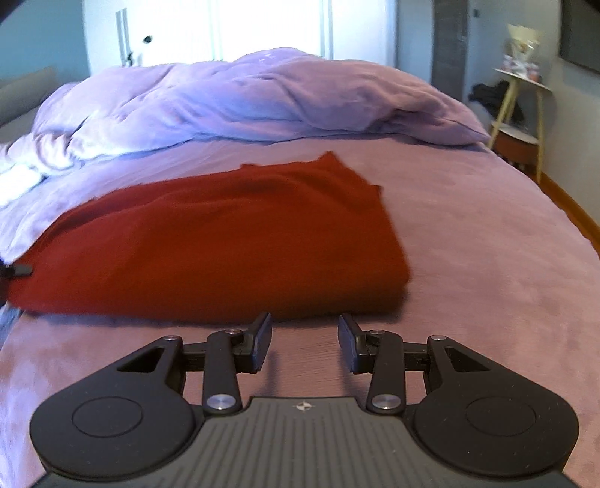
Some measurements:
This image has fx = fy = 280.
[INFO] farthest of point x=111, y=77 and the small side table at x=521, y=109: small side table at x=521, y=109
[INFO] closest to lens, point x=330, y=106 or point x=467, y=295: point x=467, y=295
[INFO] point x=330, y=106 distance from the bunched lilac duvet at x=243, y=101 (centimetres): 18.8
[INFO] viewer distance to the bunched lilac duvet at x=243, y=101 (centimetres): 51.6
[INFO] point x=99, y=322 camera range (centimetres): 19.0
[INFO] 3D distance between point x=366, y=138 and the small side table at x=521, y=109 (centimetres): 210.0
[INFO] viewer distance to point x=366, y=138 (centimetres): 48.1
